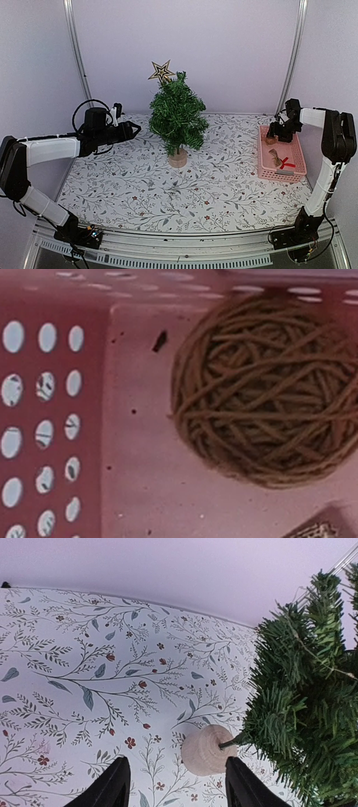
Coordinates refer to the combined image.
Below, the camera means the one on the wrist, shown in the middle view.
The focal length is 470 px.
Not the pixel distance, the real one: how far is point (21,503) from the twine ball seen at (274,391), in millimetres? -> About 82 mm apart.
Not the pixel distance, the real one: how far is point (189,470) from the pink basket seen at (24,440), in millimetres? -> About 61 mm apart.
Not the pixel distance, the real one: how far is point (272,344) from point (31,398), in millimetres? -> About 72 mm apart.
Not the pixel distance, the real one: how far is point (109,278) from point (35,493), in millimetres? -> About 69 mm apart.
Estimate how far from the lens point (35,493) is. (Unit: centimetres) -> 14.1 cm.
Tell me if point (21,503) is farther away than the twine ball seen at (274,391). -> yes
